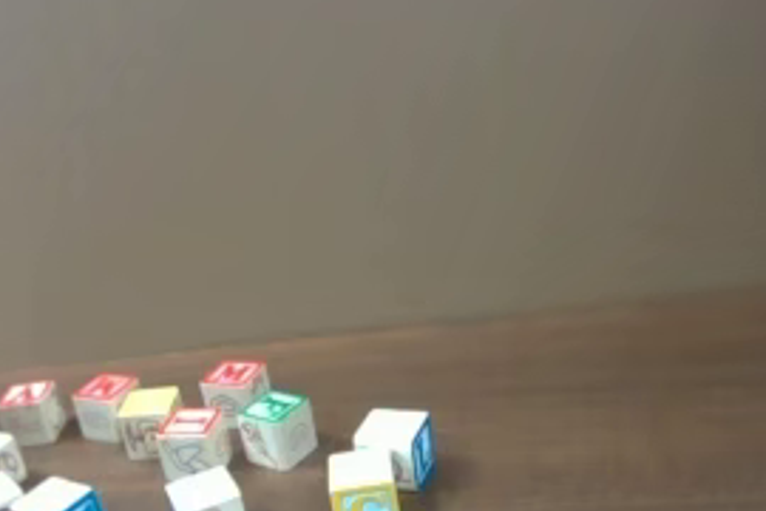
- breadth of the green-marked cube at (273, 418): 4.0 centimetres
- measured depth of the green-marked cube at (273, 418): 49.0 centimetres
